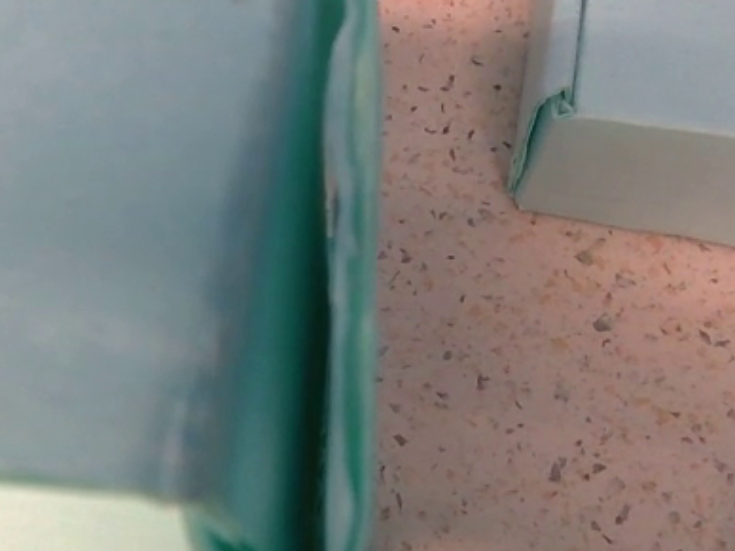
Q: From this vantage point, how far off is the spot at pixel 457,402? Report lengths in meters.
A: about 0.170 m
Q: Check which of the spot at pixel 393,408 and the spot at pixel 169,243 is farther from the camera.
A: the spot at pixel 393,408
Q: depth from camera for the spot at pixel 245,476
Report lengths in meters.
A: about 0.059 m
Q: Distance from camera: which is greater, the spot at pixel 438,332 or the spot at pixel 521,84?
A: the spot at pixel 521,84
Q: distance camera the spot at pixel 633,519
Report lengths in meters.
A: about 0.161 m
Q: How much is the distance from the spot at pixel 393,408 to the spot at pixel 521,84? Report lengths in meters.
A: about 0.095 m
